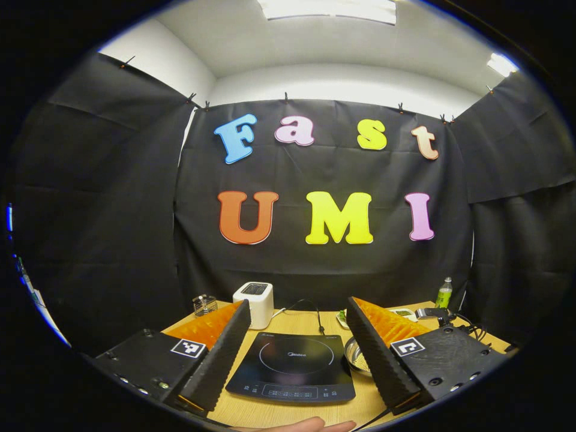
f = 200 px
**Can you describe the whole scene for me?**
A two-jawed gripper reaches over a work area enclosed by black curtains, with a cooktop, a white appliance, a metal bowl and a bottle in it. Colorful letters on the back curtain spell out "Fast UMI". Part of a person's hand shows at the bottom edge.

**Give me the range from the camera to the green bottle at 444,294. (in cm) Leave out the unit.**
49.5

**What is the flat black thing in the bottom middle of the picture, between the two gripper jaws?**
It is a black induction cooktop.

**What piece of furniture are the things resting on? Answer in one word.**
Table

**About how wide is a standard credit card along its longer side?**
About 8.6 centimeters

